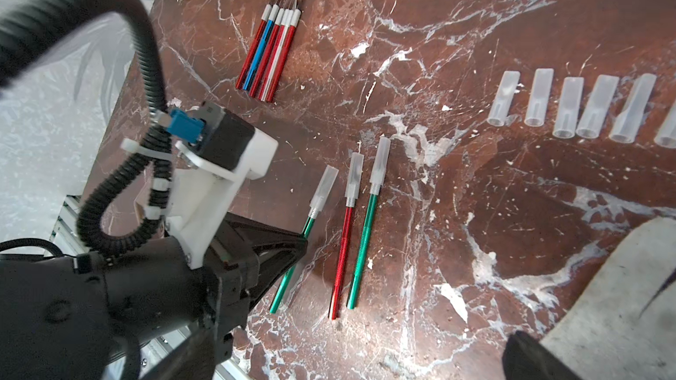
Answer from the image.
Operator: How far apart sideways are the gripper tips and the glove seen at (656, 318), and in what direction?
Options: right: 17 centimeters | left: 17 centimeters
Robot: right: 17 centimeters
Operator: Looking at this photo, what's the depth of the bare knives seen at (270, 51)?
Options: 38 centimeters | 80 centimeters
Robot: 38 centimeters
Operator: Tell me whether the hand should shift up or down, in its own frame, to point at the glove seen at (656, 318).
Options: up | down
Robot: down
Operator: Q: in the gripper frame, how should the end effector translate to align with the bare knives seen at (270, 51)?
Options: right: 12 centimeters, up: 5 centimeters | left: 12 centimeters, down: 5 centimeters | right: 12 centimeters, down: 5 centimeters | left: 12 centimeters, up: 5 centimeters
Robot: left: 12 centimeters, up: 5 centimeters
